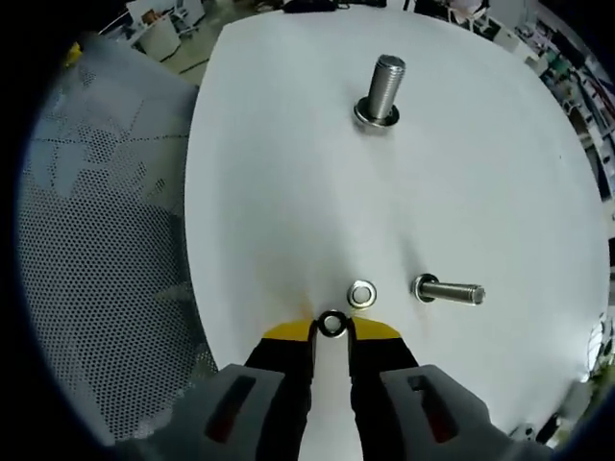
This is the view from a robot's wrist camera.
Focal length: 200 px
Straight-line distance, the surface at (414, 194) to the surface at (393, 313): 3 inches.
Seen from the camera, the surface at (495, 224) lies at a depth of 5 inches.
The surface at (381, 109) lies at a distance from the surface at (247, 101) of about 5 inches.
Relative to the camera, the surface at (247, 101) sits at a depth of 6 inches.
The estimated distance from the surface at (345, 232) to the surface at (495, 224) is 6 inches.
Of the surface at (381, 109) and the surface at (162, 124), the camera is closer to the surface at (381, 109).
